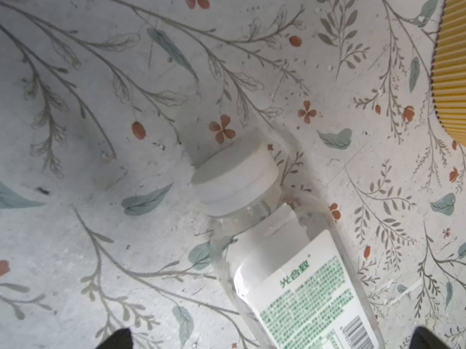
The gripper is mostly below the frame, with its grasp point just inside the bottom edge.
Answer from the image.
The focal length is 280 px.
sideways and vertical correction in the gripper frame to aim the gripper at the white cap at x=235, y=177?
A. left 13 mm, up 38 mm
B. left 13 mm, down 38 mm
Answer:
A.
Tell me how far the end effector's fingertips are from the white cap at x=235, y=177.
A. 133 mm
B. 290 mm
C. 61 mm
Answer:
C.
